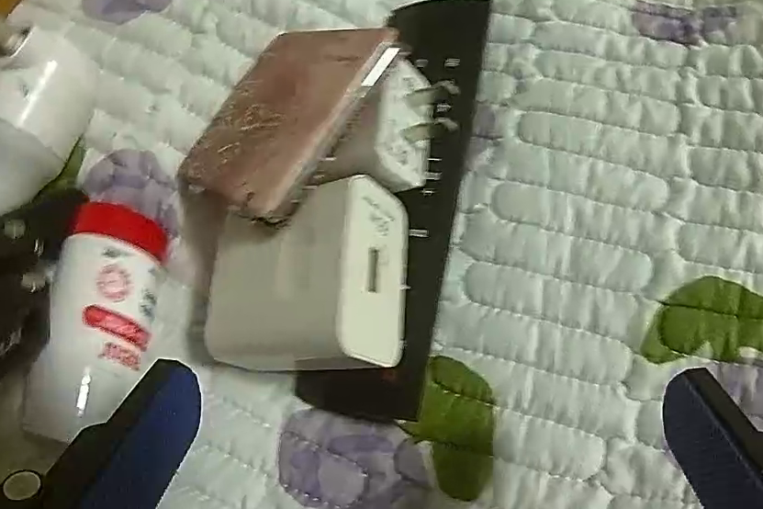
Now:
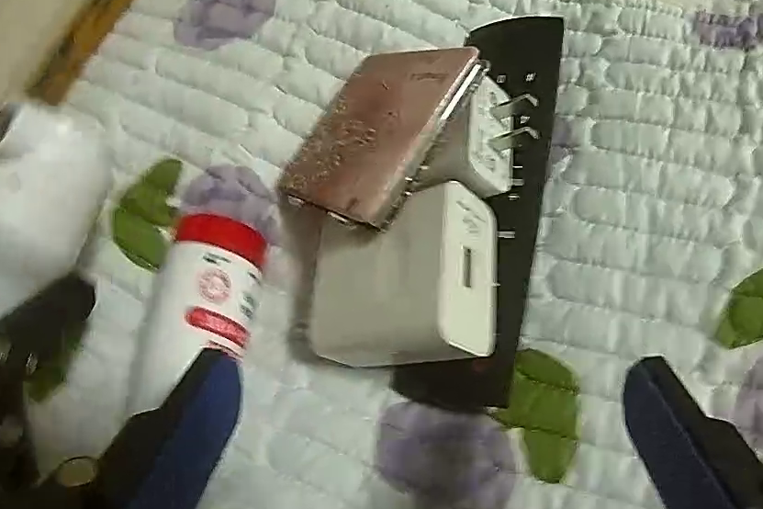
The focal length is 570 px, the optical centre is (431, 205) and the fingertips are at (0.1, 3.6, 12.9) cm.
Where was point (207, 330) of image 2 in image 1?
[105, 331]
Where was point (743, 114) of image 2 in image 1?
[681, 112]
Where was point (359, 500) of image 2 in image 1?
out of view
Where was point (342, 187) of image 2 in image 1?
[242, 177]
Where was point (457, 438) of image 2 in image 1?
[365, 450]
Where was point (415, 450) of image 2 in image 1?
[321, 462]
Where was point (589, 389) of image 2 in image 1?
[505, 401]
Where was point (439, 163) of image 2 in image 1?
[345, 154]
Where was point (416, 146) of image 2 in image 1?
[321, 135]
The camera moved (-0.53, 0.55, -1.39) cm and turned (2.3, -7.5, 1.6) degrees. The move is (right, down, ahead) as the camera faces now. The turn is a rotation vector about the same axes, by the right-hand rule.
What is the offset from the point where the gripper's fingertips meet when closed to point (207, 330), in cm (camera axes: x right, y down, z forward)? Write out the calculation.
Same point in image 1: (105, 331)
Lens distortion: too large to triangulate
Depth by eye ≈ 16.4 cm
Right of the camera ≈ -7.0 cm
Down from the camera ≈ 3.9 cm
Offset = (right, down, depth) - fingertips = (-7.0, 3.9, 16.4) - (0.1, 3.6, 12.9) = (-7.1, 0.3, 3.5) cm
Between the fingers? no
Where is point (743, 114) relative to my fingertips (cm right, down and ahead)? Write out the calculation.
Same point in image 1: (681, 112)
Lens distortion: too large to triangulate
Depth by eye ≈ 19.0 cm
Right of the camera ≈ 11.8 cm
Down from the camera ≈ -3.5 cm
Offset = (right, down, depth) - fingertips = (11.8, -3.5, 19.0) - (0.1, 3.6, 12.9) = (11.7, -7.1, 6.1) cm
Between the fingers? no
